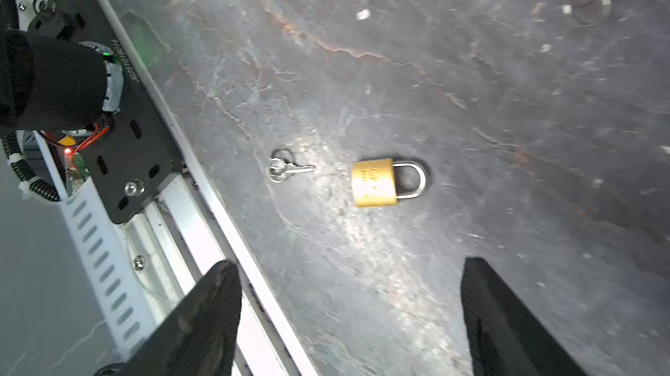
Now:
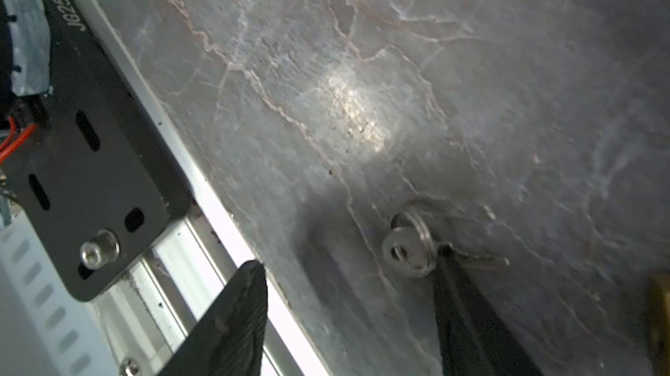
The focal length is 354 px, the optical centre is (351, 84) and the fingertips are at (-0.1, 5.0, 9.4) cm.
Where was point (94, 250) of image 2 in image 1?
[132, 186]
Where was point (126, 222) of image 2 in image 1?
[149, 173]
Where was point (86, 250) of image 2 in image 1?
[128, 185]
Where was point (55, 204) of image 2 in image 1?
[110, 170]
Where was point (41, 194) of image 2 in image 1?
[103, 166]
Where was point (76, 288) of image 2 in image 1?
[115, 216]
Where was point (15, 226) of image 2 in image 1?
[78, 193]
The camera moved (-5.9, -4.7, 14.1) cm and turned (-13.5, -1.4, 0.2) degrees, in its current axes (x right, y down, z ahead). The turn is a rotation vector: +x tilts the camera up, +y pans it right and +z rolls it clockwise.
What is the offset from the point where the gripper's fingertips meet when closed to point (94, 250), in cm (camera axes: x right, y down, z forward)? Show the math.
In image 1: (132, 186)
Lens distortion: small
With the camera's turn undone = (132, 186) rotated by (13.5, 1.4, -0.2) degrees = (152, 100)
Shift in y = 100 - 250 = -150 px
Pixels from centre = 100 - 84 = 16 px
Depth = (focal length × move down - pixels from centre × move ahead) / shift = (354 × (-4.7) - 16 × 14.1) / (-150) = (-1663.8 - 225.6) / (-150) = -1889.4 / (-150) = 12.6 cm
Right of the camera ≈ -9.2 cm
Down from the camera ≈ 5.6 cm
From the fingertips = (right, down, depth) - fingertips = (-9.2, 5.6, 12.6) - (-0.1, 5.0, 9.4) = (-9.1, 0.6, 3.2) cm
Is that point where the fingertips would close? no
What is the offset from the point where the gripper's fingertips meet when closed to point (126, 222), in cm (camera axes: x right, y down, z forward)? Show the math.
In image 1: (149, 173)
Lens distortion: small
With the camera's turn undone = (149, 173) rotated by (13.5, 1.4, -0.2) degrees = (166, 88)
Shift in y = 88 - 222 = -134 px
Pixels from centre = 88 - 84 = 4 px
Depth = (focal length × move down - pixels from centre × move ahead) / shift = (354 × (-4.7) - 4 × 14.1) / (-134) = (-1663.8 - 56.4) / (-134) = -1720.2 / (-134) = 12.8 cm
Right of the camera ≈ -8.1 cm
Down from the camera ≈ 4.7 cm
From the fingertips = (right, down, depth) - fingertips = (-8.1, 4.7, 12.8) - (-0.1, 5.0, 9.4) = (-8.0, -0.3, 3.4) cm
Is that point where the fingertips would close? no
